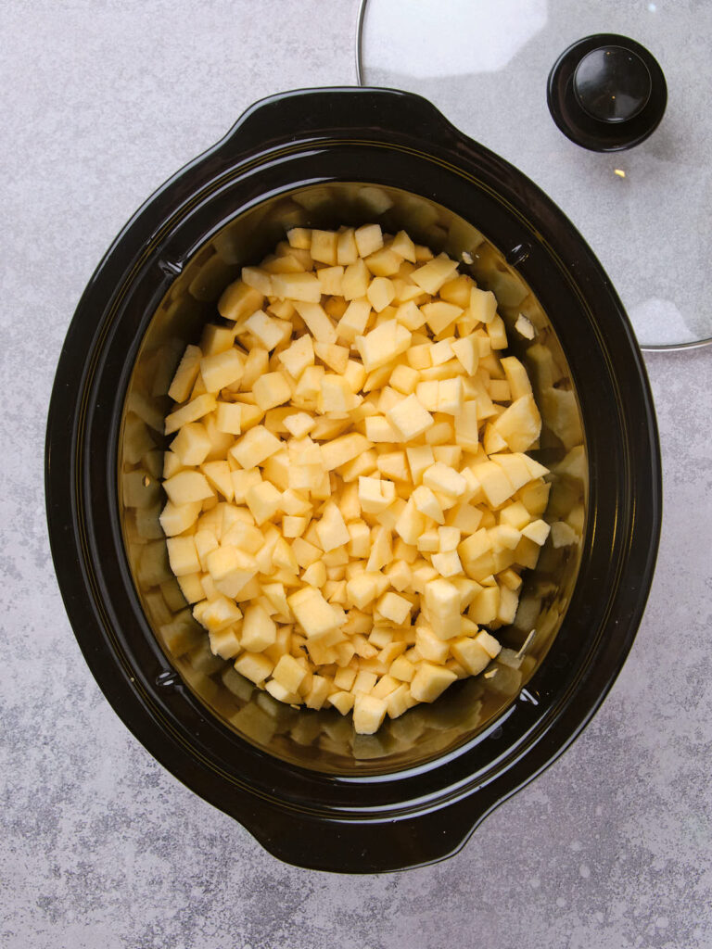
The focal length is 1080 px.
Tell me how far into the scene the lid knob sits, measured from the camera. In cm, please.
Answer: About 51.2 cm.
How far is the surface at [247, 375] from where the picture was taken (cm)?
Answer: About 49.7 cm.
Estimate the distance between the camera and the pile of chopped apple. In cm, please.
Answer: About 49.6 cm.
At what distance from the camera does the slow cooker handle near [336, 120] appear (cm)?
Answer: About 45.0 cm.
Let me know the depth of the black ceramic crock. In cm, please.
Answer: About 46.0 cm.
